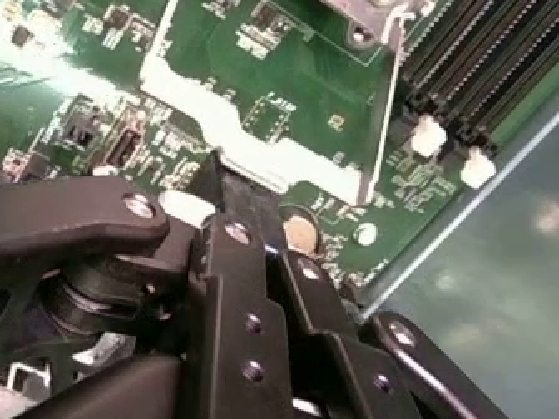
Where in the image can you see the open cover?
(295, 163)

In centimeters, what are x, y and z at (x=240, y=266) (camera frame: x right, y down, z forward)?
(-0.7, 1.0, 11.2)

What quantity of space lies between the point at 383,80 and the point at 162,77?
0.07 metres

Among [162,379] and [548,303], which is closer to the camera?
[162,379]

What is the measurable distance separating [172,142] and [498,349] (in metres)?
0.12

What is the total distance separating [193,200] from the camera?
141 millimetres

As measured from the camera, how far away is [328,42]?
0.19 m

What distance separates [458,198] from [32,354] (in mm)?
163

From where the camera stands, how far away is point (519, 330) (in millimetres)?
205

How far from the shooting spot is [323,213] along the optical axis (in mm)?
223

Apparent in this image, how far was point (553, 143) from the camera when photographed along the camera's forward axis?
20.9 centimetres

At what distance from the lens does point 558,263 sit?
190 mm

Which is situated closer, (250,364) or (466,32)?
(250,364)

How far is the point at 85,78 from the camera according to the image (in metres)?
0.18

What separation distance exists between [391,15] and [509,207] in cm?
6.9

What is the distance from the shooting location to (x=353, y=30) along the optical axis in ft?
0.63

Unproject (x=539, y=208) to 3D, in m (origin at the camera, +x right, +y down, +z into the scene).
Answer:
(0.074, 0.000, 0.202)

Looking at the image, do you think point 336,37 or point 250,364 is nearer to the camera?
point 250,364
